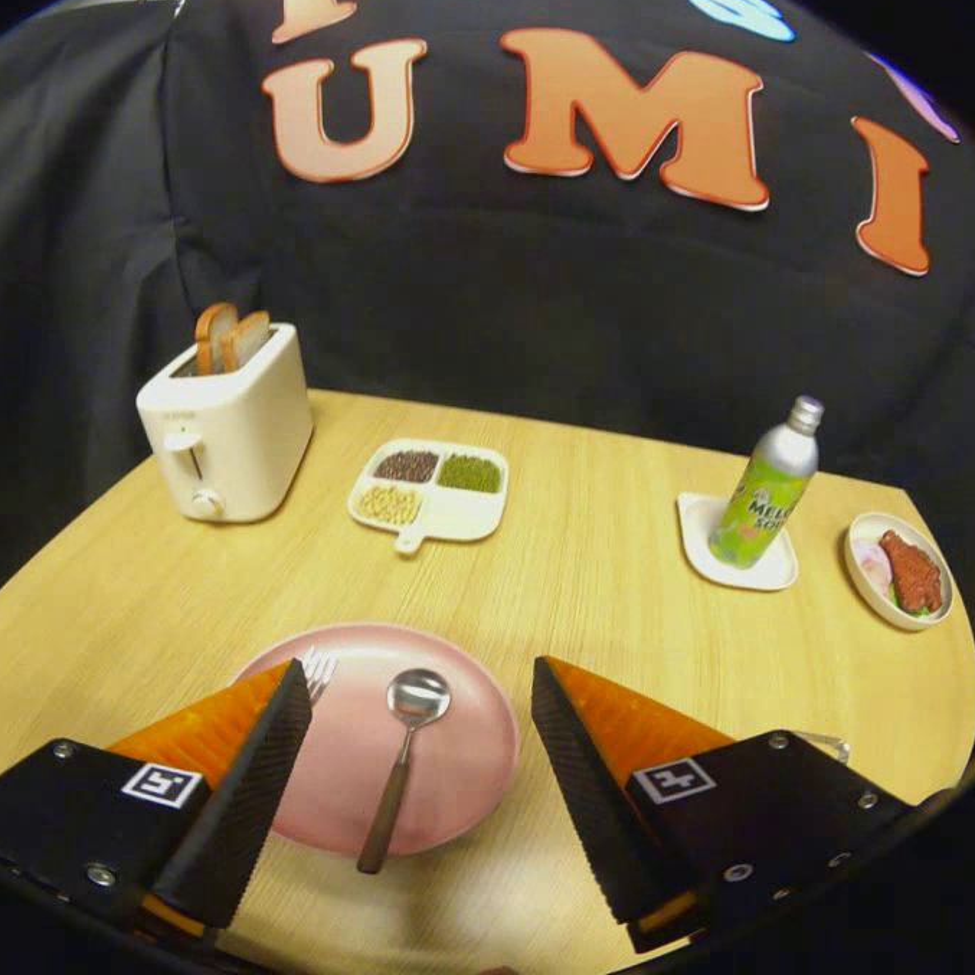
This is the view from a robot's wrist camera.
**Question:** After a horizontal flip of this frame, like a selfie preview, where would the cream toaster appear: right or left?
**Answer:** right

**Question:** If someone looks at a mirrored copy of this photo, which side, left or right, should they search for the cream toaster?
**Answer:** right

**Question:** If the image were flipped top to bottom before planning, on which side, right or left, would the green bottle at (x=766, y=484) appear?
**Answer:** right

